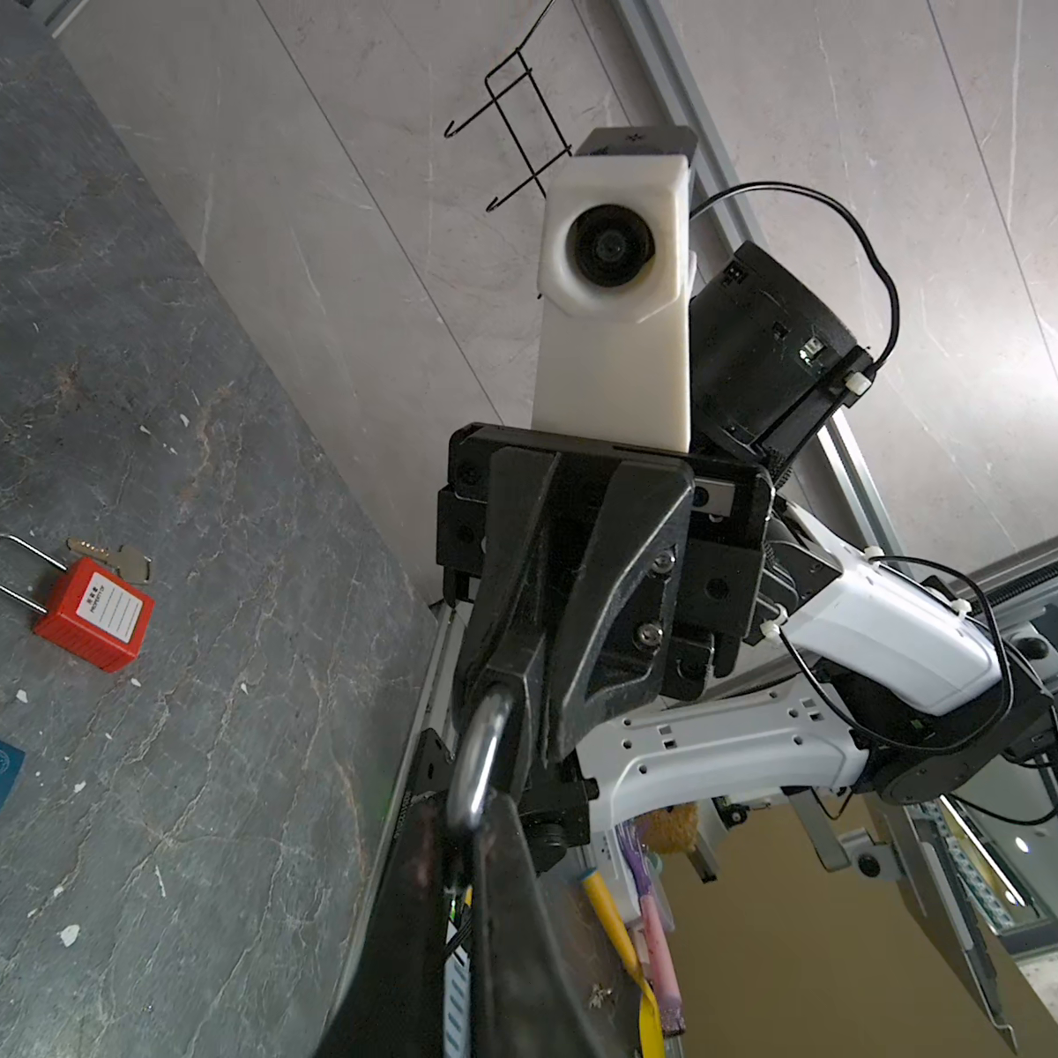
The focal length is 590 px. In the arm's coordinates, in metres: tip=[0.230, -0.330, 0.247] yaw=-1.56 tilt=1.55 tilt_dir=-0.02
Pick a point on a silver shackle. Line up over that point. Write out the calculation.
Silver shackle: at (481, 761)
Spot straight below the gripper: left of the image
Offset right in the image ≈ -0.008 m, ignoring height (the point only appears right of the landing spot because of the viewpoint)
Offset up in the image ≈ 0.004 m
Image right, in the arm's axes = (cos(yaw), sin(yaw)) = (cos(-1.56), sin(-1.56)) = (0.011, -1.000)
Image up, in the arm's axes = (-sin(yaw), cos(yaw)) = (1.000, 0.011)
Move = offset right × image right + offset up × image up = -0.008 × (0.011, -1.000) + 0.004 × (1.000, 0.011) = (0.004, 0.008) m
Target = tip + move = (0.230, -0.330) + (0.004, 0.008) = (0.234, -0.322) m
Distance to move = √(0.004² + 0.008²) = 0.009 m
Lined up before the move (within 0.02 m)? 0.009 < 0.02, so yes
